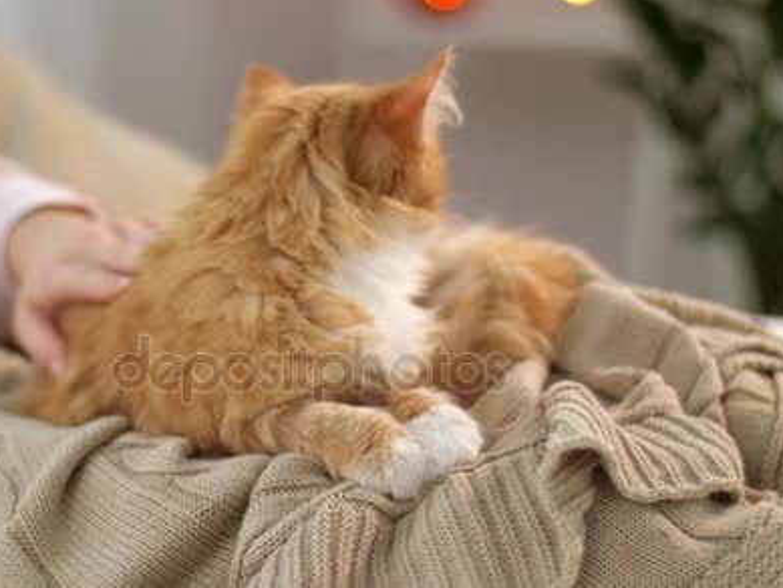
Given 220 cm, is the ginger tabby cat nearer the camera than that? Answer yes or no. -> yes
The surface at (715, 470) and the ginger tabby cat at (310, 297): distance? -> 25.0 cm
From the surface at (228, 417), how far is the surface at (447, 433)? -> 13.6 cm
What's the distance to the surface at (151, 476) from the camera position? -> 102.3 cm
